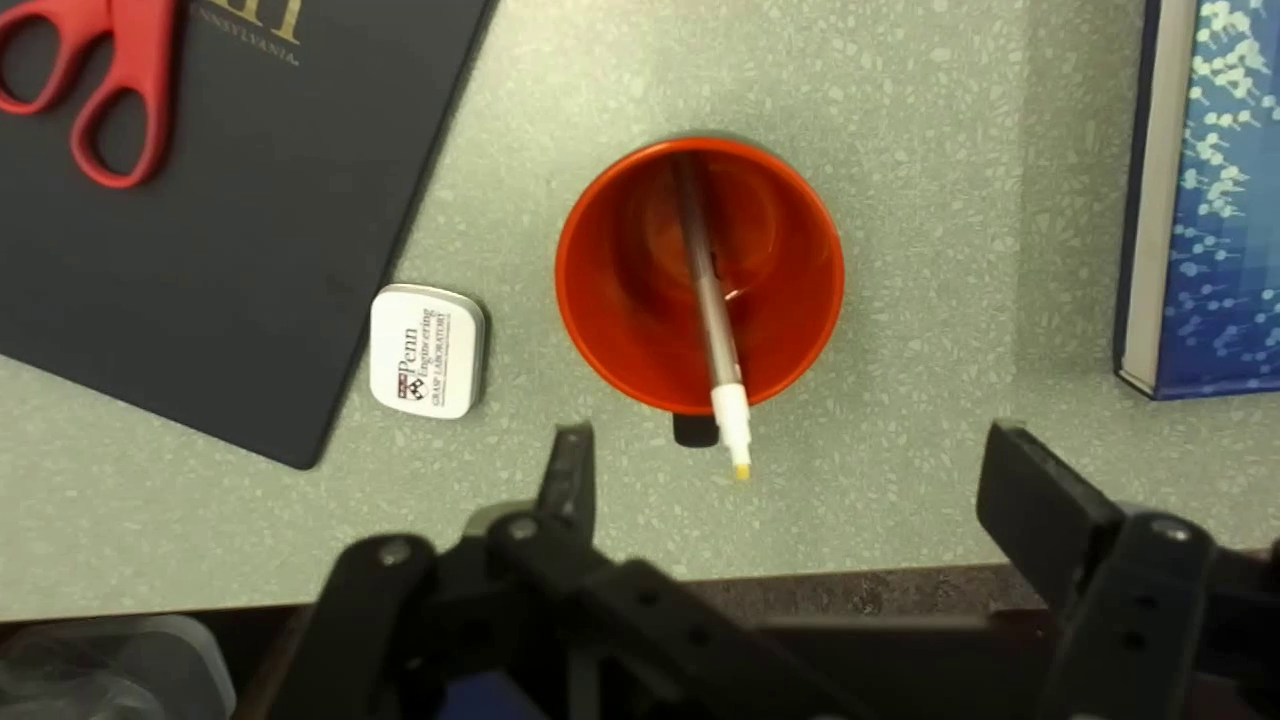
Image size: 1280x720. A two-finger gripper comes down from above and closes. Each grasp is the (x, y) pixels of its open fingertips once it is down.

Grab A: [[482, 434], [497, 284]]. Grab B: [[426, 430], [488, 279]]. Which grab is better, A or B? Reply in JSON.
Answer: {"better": "B", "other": "slips"}

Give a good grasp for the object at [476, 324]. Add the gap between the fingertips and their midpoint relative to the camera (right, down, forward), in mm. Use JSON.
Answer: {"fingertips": [[353, 334], [507, 362]], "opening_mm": 71, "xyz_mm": [-97, -6, 336]}

